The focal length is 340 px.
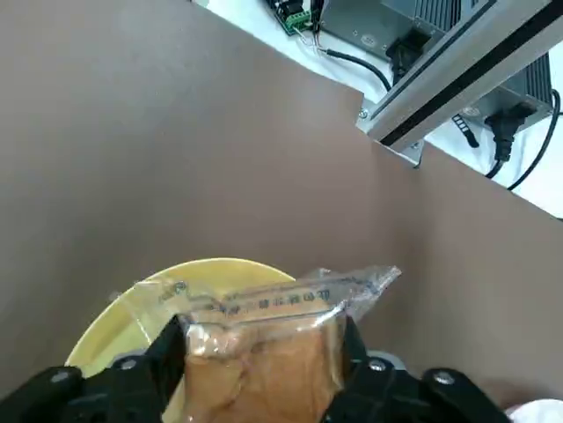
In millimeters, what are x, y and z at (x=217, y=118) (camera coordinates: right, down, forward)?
(-54, -81, 282)

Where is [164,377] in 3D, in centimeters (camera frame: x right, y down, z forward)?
(-4.1, 5.6, 11.8)

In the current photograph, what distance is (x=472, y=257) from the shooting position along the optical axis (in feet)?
1.064

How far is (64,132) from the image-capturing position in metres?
0.240

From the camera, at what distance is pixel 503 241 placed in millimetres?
342

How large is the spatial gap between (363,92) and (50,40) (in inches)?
10.54

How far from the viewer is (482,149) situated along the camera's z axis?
37.6cm

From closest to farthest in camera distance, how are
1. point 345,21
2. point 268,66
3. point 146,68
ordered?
point 146,68, point 268,66, point 345,21

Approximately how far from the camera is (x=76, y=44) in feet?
0.859

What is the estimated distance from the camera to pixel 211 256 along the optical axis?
0.248 metres

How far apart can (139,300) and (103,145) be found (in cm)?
11.7

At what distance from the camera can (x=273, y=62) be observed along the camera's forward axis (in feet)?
1.040

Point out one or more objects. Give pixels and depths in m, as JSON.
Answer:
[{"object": "aluminium rail", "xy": [457, 79], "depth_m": 0.234}, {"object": "yellow plate", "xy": [115, 326], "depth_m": 0.207}]

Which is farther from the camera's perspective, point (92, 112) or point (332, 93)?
point (332, 93)

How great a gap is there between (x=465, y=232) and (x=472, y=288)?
54 millimetres

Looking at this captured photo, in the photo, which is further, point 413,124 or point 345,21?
point 345,21

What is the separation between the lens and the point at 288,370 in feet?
0.476

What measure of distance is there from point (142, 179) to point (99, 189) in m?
0.029
